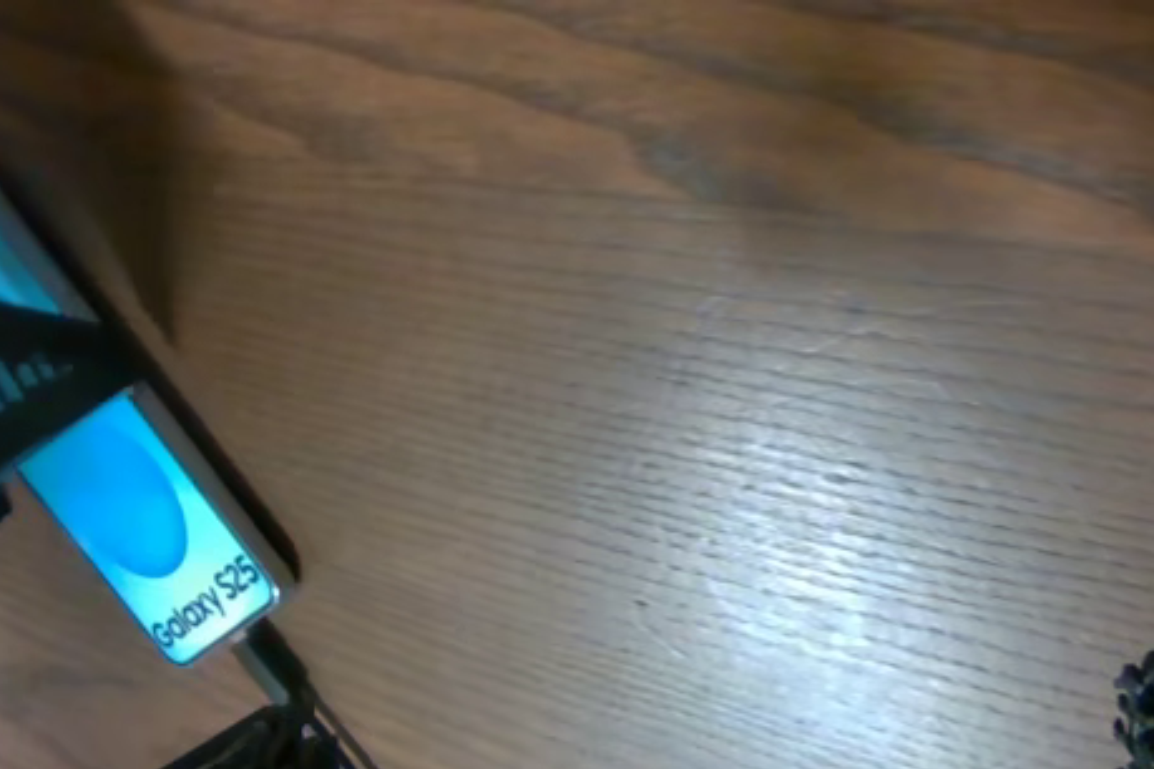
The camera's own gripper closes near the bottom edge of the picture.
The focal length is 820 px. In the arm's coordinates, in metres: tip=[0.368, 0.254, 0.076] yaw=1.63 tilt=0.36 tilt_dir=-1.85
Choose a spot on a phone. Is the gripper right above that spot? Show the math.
Phone: at (124, 478)
Going straight down, the gripper lands at: (823, 504)
Gap right in the image ~ -0.193 m
Gap up in the image ~ -0.016 m, after correcting for the viewing angle (in raw pixels, the point is above the landing spot)
Image right, in the arm's axes = (cos(yaw), sin(yaw)) = (cos(1.63), sin(1.63)) = (-0.059, 0.998)
Image up, in the arm's axes = (-sin(yaw), cos(yaw)) = (-0.998, -0.059)
Move = gap right * image right + gap up * image up = -0.193 * (-0.059, 0.998) + (-0.016) * (-0.998, -0.059) = (0.027, -0.192) m
Target = tip + move = (0.368, 0.254) + (0.027, -0.192) = (0.395, 0.062) m
Distance to move = sqrt(0.027**2 + (-0.192)**2) = 0.194 m
Lined up (within 0.02 m)? 0.194 >= 0.02, so no
